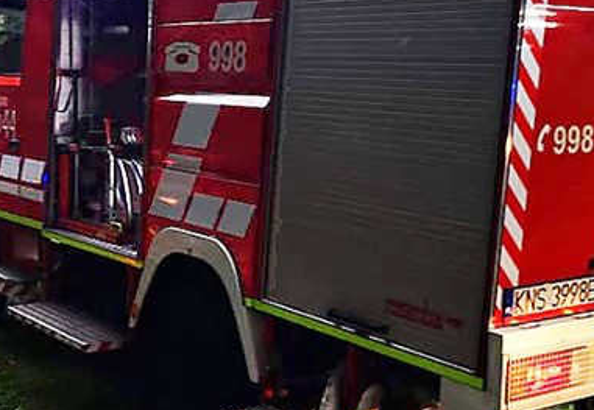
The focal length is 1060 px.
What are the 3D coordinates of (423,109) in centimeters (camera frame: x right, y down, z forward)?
(50, -38, 423)

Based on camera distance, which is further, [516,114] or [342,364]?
[342,364]

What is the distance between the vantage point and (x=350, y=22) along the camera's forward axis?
4576 millimetres

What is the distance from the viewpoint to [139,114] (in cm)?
722

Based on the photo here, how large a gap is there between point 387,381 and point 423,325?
1.96 feet

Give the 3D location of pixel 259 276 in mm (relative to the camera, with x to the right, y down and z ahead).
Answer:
(-179, 341, 5046)

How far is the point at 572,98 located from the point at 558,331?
34.5 inches

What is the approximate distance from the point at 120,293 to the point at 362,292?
9.40 ft

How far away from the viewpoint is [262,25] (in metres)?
5.07

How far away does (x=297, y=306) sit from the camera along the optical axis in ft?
15.9

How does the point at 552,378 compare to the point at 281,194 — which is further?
the point at 281,194

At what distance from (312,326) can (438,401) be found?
649mm

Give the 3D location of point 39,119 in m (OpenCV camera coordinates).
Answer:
(-1.73, -0.58, 7.08)

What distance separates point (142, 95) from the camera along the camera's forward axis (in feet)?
23.6

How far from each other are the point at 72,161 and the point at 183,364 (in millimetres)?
1894

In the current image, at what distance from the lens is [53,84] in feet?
22.7

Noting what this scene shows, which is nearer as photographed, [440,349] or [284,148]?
[440,349]

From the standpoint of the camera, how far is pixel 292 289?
487 centimetres

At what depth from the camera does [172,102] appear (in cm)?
576

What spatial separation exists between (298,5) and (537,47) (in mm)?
1327

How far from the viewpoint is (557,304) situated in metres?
4.15
